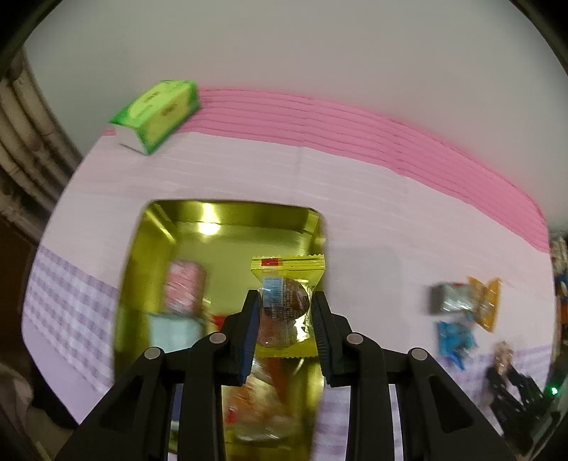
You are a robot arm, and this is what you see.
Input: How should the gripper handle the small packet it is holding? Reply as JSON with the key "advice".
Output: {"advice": "Hold it gently so the wrapper and contents aren't crushed, and lower it before letting go."}
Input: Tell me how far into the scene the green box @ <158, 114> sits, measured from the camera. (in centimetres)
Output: 24.4
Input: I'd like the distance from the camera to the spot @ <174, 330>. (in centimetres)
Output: 16.9
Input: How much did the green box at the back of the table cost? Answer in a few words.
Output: Can't tell from the photo.
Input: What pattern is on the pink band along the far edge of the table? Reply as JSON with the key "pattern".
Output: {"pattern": "stripes"}
